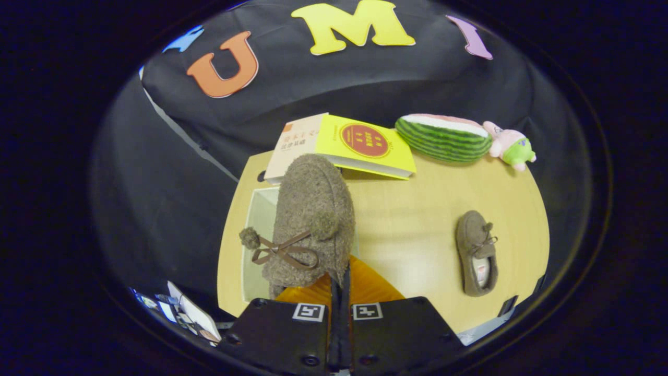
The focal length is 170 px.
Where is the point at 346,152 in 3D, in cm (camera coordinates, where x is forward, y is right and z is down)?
(37.4, 1.7, -9.9)

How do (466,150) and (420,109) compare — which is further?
(420,109)

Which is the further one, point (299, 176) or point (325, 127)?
point (325, 127)

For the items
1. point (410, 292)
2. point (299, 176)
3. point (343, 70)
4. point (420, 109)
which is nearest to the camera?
point (299, 176)

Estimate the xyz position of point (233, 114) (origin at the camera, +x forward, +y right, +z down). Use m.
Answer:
(0.561, -0.467, -0.384)

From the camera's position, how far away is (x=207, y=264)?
0.59m

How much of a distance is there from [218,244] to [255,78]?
95.3 centimetres

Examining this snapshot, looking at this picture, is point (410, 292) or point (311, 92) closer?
point (410, 292)

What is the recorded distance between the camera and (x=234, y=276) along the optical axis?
1.282ft

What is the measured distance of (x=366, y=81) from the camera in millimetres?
461

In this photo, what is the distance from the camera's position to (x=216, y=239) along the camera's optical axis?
2.358ft

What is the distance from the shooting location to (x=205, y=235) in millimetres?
654

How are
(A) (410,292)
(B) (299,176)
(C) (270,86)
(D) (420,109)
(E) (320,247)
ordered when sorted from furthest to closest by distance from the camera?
(D) (420,109)
(C) (270,86)
(A) (410,292)
(B) (299,176)
(E) (320,247)

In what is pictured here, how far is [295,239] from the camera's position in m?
0.11

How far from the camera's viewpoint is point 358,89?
493mm

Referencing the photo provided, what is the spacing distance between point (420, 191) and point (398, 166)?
0.332 feet

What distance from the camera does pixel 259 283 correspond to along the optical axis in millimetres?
251

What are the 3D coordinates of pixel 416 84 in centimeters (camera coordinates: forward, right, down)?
(44.1, 28.1, -43.8)

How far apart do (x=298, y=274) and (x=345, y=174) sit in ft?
1.42

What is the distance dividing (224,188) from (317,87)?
81.0cm

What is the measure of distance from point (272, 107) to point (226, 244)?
623 mm

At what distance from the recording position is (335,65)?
1.336 ft

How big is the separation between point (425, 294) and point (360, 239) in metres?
0.22
